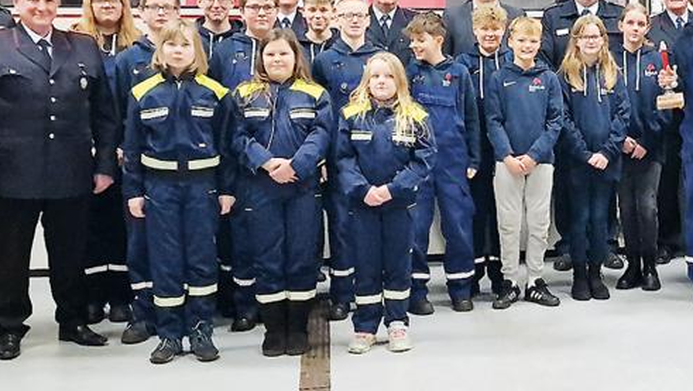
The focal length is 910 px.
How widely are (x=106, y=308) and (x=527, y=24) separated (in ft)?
7.84

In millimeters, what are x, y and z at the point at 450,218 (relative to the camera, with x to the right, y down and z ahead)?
(477, 101, 4112)

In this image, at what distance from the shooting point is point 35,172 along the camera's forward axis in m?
3.58

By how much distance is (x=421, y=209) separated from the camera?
403 centimetres

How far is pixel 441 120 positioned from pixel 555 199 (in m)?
1.09

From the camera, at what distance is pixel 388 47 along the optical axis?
14.5 ft

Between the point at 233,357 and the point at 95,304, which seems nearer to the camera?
the point at 233,357

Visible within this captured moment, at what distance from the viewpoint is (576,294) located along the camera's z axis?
4.34 meters

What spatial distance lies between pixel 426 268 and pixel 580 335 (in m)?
0.80

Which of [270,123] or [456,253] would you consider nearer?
[270,123]

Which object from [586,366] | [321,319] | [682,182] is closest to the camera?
[586,366]

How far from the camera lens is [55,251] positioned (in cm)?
376

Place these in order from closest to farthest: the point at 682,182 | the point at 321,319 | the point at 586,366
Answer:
1. the point at 586,366
2. the point at 321,319
3. the point at 682,182

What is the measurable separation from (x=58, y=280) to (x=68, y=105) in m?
0.74

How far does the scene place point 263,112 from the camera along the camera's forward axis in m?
3.52

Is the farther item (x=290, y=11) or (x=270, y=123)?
(x=290, y=11)

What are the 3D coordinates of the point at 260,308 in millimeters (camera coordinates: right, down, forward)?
(-351, 462, 3806)

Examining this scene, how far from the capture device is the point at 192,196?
3.51 metres

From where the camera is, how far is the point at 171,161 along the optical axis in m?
3.48

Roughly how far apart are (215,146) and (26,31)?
87 cm

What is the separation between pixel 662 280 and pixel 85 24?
3135 millimetres

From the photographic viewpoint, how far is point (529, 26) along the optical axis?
159 inches

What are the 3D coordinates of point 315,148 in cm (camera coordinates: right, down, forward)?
(-12, -18, 345)
